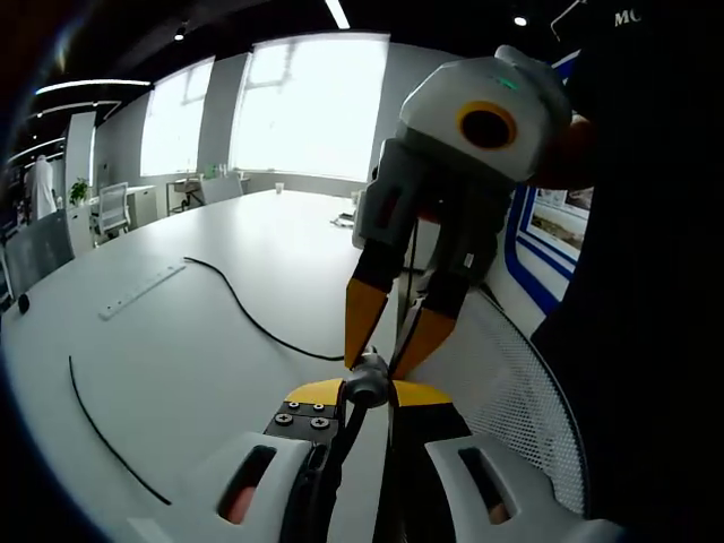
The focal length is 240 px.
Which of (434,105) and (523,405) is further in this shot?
(523,405)

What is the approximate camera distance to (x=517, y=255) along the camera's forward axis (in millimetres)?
1809

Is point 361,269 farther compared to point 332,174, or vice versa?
point 332,174

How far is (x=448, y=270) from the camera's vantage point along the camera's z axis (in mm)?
122

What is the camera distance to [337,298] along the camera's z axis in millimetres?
523

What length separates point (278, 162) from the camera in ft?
8.023

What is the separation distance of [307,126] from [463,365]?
2.744m

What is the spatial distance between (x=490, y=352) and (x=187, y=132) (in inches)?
163.54

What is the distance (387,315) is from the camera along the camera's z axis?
1.615 feet

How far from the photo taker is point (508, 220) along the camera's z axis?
1.987 metres

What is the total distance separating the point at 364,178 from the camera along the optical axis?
2389 millimetres

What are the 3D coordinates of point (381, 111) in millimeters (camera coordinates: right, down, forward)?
(156, -1636, 2009)

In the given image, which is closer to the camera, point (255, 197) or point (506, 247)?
point (255, 197)

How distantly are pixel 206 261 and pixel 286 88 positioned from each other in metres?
2.633

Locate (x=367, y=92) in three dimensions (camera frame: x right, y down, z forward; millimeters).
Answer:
(9, -1907, 1987)

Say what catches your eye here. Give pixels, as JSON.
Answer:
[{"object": "cable gland", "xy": [368, 390]}, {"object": "thin black cable", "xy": [342, 445]}]

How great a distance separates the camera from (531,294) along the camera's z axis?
5.000 feet

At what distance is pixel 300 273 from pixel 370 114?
2233mm
